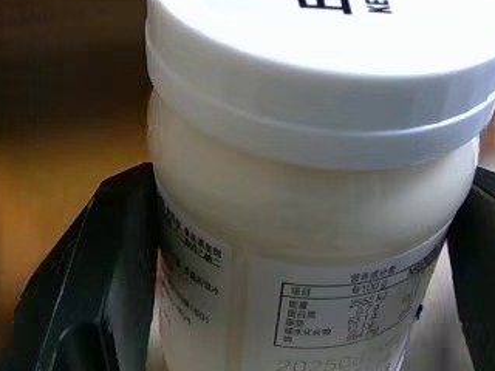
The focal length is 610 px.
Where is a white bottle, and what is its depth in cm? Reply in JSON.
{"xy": [328, 56], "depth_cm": 6.5}
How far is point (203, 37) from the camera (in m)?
0.067
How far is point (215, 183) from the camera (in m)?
0.076
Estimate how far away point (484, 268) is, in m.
0.086
